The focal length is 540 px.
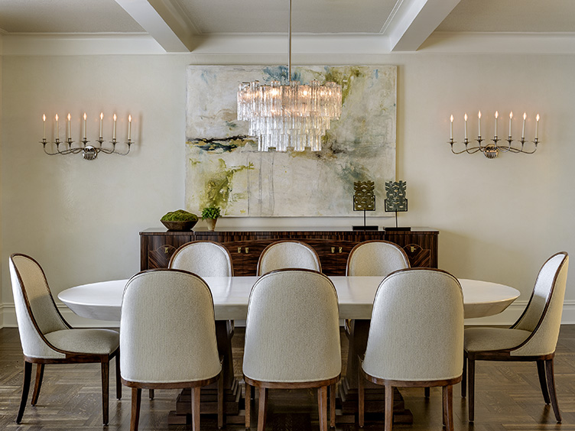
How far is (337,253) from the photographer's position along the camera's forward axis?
464cm

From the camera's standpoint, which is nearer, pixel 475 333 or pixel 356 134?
pixel 475 333

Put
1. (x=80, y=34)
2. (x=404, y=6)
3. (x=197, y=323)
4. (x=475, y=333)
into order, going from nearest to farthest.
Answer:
(x=197, y=323), (x=475, y=333), (x=404, y=6), (x=80, y=34)

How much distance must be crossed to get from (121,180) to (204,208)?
823 mm

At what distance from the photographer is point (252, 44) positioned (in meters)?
5.01

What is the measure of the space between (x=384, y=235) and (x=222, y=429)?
2352mm

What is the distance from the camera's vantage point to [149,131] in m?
5.04

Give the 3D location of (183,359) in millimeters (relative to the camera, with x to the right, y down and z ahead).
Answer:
(-471, 655, 2453)

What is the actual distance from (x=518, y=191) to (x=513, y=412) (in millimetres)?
2589

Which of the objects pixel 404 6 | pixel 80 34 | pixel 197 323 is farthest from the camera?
pixel 80 34

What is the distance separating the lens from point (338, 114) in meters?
3.40

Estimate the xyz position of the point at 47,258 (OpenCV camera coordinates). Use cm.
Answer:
(-225, 40, 505)

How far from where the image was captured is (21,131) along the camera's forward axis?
5.02 m

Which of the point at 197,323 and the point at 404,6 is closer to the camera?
the point at 197,323

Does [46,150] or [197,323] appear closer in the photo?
[197,323]

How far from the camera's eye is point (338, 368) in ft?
8.32

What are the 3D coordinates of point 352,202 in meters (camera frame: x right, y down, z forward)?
(0.60, -0.12, 5.04)

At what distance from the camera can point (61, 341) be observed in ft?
9.44

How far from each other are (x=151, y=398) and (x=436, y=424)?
1662 millimetres

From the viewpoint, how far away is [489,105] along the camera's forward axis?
506cm

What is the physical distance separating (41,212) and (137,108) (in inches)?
52.0

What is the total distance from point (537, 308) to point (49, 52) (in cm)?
458

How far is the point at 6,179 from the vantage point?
16.5ft
